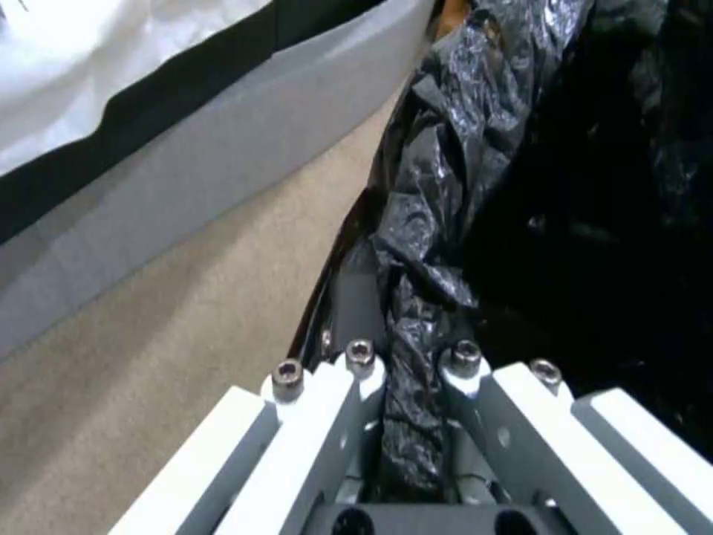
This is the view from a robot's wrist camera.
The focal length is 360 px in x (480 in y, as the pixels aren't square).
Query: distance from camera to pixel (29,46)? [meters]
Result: 0.243 m
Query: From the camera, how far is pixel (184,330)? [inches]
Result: 21.0 in
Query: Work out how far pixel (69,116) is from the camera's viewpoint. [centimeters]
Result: 30.0 cm
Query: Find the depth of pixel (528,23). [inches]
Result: 6.3 in
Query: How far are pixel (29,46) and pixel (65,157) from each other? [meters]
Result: 0.123 m
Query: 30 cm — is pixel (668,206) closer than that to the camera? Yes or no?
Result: Yes
